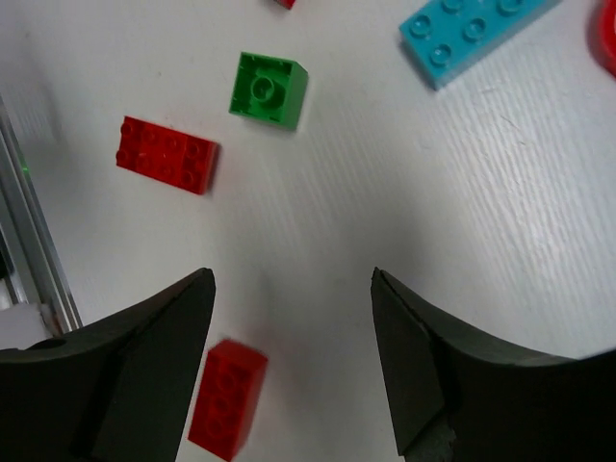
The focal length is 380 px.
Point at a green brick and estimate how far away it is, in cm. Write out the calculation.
Location: (270, 84)
Endpoints: (234, 81), (303, 97)
Apparent size = √((303 − 234)² + (97 − 81)²) = 71 px
True size ≈ 3.7 cm
Distance from the camera = focal length × true size / apparent size = 380 × 3.7 / 71 = 19.8 cm
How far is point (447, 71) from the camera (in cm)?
16.6
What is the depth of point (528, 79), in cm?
17.2
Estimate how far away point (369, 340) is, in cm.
21.1
